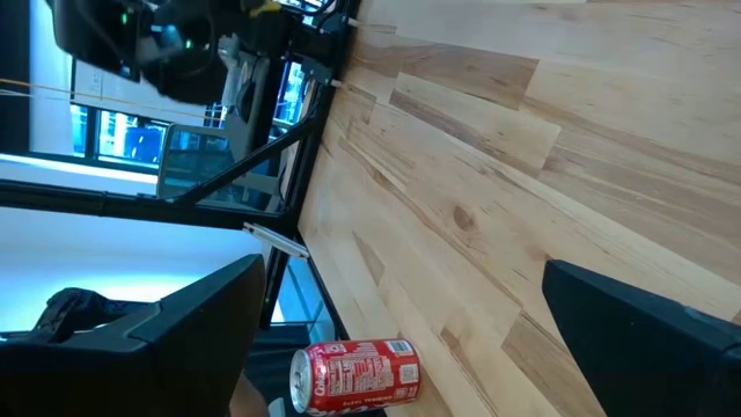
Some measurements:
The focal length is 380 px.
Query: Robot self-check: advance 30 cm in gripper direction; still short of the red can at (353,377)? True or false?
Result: False
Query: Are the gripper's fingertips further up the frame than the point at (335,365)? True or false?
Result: True
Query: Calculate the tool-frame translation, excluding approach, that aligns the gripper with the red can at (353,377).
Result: Left 3.2 cm; down 21.2 cm
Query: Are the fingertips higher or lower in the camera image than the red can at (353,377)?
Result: Higher
